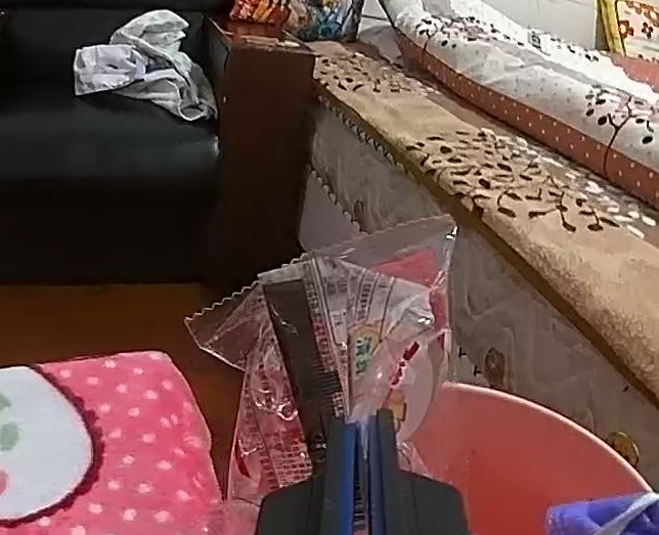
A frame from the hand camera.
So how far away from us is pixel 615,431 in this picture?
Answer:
55.8 centimeters.
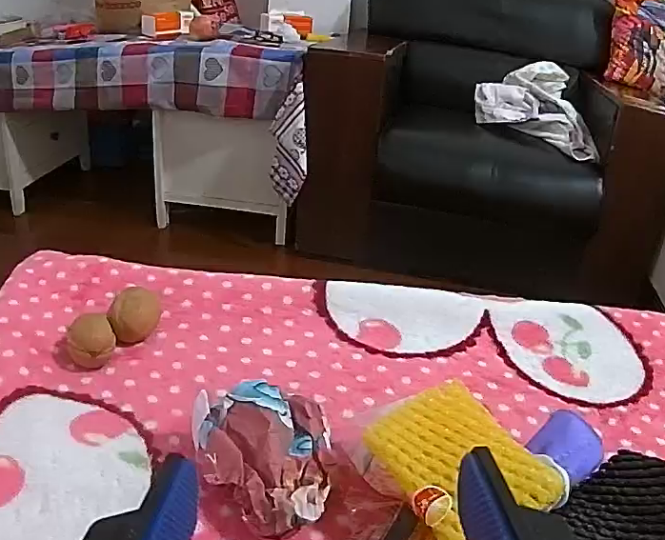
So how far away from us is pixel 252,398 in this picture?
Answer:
27.3 centimeters.
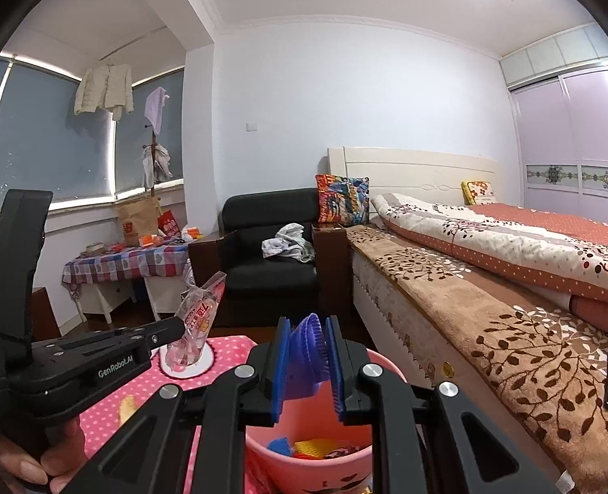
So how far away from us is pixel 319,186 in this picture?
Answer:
175.9 centimeters.
